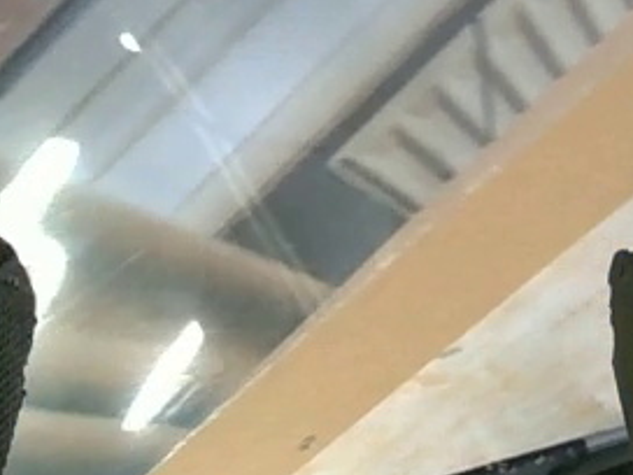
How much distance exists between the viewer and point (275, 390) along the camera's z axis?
23.1 centimetres

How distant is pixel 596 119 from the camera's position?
223 mm

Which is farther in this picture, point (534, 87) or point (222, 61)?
point (534, 87)

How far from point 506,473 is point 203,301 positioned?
282mm

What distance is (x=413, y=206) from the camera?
8.04 inches

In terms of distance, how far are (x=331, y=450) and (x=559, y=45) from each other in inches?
5.76

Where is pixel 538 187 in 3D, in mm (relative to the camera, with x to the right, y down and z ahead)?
(51, -12, 232)

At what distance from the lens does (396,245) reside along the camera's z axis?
213 millimetres

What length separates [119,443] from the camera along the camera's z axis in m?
0.208

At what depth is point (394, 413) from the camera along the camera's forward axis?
0.302 m

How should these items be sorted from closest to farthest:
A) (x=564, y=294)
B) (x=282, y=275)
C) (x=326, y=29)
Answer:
(x=326, y=29)
(x=282, y=275)
(x=564, y=294)

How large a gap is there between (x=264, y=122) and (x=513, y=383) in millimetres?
220

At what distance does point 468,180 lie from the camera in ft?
0.688

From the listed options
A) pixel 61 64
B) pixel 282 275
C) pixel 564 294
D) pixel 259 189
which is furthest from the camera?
pixel 564 294

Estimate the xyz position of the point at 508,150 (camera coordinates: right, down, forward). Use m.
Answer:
(0.040, -0.018, 0.209)

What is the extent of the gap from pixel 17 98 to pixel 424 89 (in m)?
0.077

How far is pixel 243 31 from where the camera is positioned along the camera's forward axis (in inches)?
5.40

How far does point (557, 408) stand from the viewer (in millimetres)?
416

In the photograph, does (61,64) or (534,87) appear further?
(534,87)

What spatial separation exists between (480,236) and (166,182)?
0.333ft

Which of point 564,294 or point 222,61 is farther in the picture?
point 564,294

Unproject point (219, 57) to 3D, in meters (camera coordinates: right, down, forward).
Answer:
(-0.013, -0.025, 0.138)

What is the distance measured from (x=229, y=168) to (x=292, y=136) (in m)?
0.012
